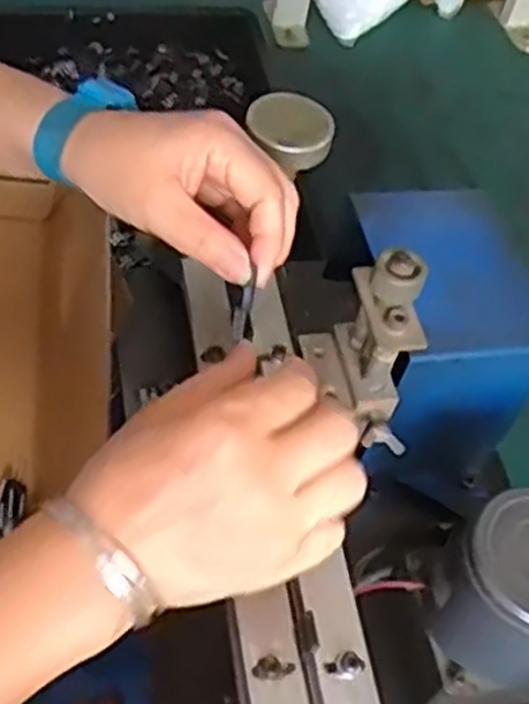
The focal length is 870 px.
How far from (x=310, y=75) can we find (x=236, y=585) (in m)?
1.019

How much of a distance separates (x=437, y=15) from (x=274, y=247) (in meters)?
1.101

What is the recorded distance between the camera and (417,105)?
4.097 feet

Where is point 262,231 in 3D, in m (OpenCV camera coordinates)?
(-0.002, -0.059, 0.422)

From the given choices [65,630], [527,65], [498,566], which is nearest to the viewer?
[65,630]

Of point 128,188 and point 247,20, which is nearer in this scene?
point 128,188

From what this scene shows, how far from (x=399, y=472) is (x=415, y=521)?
38mm

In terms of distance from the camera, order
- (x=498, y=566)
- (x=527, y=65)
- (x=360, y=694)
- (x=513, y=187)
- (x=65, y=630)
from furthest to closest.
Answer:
1. (x=527, y=65)
2. (x=513, y=187)
3. (x=498, y=566)
4. (x=360, y=694)
5. (x=65, y=630)

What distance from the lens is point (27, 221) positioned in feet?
2.159

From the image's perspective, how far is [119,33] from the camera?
1.149 metres

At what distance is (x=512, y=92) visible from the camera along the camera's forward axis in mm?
1326

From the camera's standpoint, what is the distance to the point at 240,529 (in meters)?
0.337

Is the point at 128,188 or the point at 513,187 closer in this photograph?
the point at 128,188

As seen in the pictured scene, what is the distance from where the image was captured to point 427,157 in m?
1.142

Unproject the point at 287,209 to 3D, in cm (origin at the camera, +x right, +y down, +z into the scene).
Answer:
(1.1, -7.2, 43.8)

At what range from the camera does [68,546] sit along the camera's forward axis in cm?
33.3

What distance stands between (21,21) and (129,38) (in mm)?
149

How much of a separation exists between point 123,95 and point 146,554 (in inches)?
10.04

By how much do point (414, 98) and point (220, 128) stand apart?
2.978 feet

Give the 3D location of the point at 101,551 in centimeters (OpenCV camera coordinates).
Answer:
(-6.3, 7.7, 33.6)

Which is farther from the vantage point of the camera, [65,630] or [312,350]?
[312,350]

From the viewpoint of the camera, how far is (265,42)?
121.1cm

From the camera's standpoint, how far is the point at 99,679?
0.504 metres
